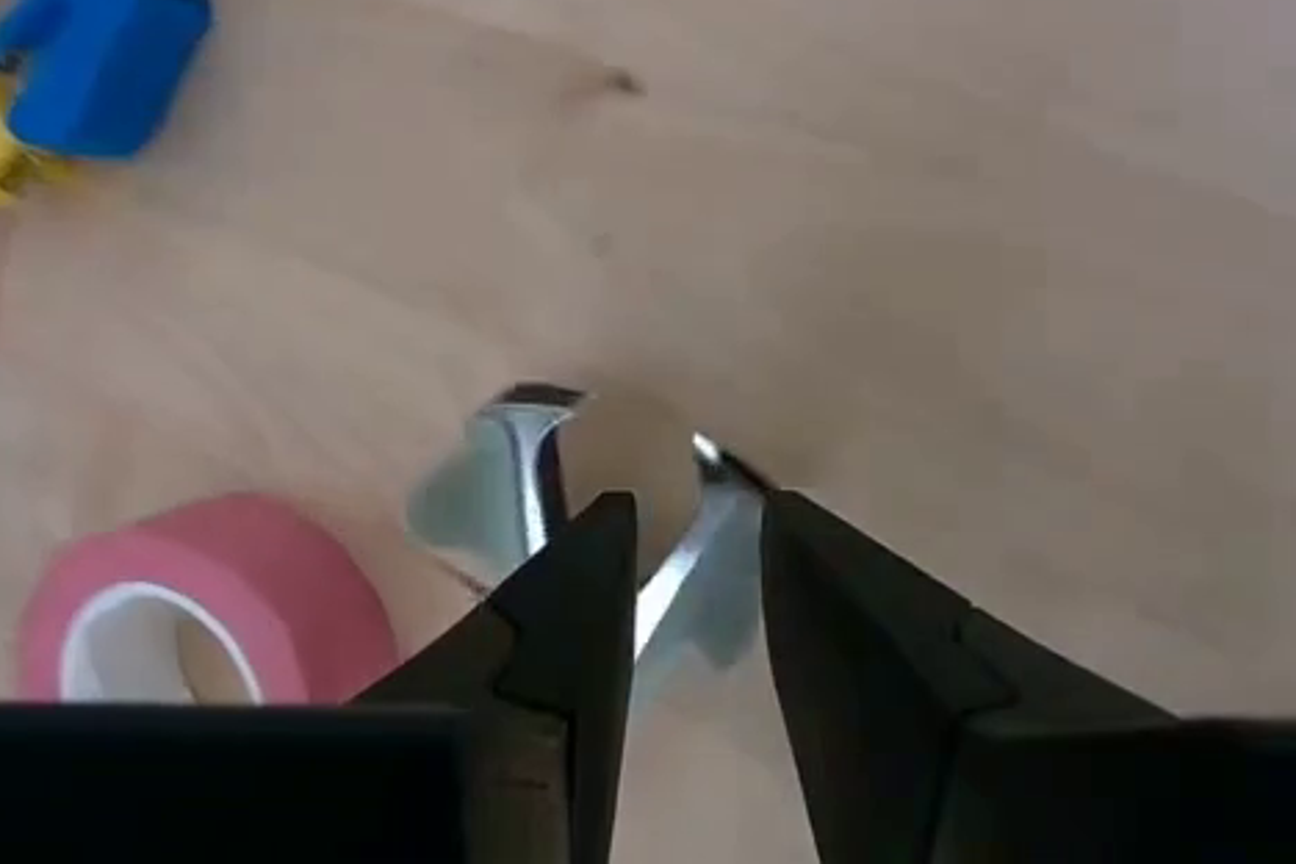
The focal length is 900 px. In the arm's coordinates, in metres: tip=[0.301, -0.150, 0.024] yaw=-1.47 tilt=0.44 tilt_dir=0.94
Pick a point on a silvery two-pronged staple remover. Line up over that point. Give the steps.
Silvery two-pronged staple remover: pixel (530, 469)
Going straight down, the gripper lands at: (739, 491)
Offset right in the picture ≈ -0.034 m
Offset up in the picture ≈ 0.001 m
Picture right, in the arm's axes = (cos(yaw), sin(yaw)) = (cos(-1.47), sin(-1.47)) = (0.101, -0.995)
Picture up, in the arm's axes = (-sin(yaw), cos(yaw)) = (0.995, 0.101)
Move = offset right × picture right + offset up × picture up = -0.034 × (0.101, -0.995) + 0.001 × (0.995, 0.101) = (-0.002, 0.034) m
New position = tip + move = (0.301, -0.150) + (-0.002, 0.034) = (0.299, -0.116) m
Distance to move = √((-0.002)² + 0.034²) = 0.034 m
Lined up before moving (within 0.02 m)? 0.034 ≥ 0.02, so no
